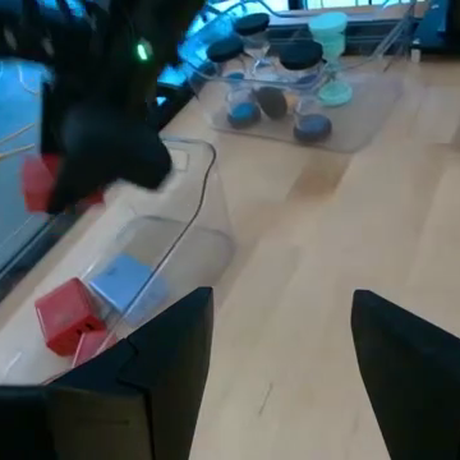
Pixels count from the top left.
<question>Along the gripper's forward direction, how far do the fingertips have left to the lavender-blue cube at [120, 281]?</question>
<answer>Estimated 245 mm.</answer>
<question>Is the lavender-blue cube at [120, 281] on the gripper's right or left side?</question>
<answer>Going by the photo, left.</answer>
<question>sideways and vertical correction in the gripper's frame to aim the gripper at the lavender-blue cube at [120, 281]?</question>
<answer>It's 123 mm left and 116 mm down.</answer>
